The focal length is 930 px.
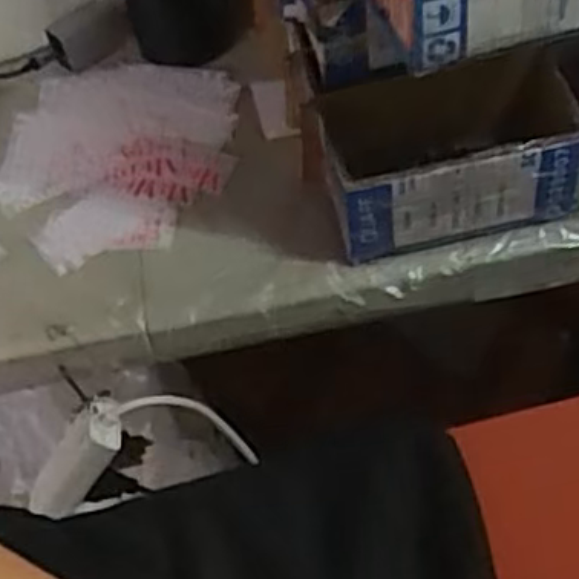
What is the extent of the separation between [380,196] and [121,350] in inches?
7.80

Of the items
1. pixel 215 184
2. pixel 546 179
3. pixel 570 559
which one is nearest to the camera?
pixel 570 559

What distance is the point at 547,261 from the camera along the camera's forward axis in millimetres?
607

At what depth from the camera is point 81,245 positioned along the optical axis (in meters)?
0.645

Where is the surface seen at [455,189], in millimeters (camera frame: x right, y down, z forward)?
(101, -61, 556)

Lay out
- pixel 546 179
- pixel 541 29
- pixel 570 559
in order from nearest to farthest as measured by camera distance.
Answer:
pixel 570 559 < pixel 541 29 < pixel 546 179

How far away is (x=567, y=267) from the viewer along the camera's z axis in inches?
23.99

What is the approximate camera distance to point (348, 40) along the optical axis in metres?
0.561

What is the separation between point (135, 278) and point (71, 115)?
0.190m

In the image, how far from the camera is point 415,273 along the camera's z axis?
1.978 feet

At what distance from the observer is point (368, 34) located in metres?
0.557

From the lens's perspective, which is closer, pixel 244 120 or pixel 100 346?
pixel 100 346

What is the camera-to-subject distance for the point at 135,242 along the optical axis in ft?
2.103

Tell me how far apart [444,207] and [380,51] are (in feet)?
0.347

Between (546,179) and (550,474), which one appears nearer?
(550,474)

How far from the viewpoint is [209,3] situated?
0.780 meters

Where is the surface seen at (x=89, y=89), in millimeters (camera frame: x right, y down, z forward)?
(-160, -161, 747)

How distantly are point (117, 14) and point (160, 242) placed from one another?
0.218 meters

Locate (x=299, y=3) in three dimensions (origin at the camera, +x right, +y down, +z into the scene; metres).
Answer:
(0.006, -0.188, 0.602)

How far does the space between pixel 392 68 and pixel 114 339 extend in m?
0.249

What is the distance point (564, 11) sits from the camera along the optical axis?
45.7 cm

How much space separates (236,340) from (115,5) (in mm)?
305

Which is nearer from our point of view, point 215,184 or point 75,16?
point 215,184
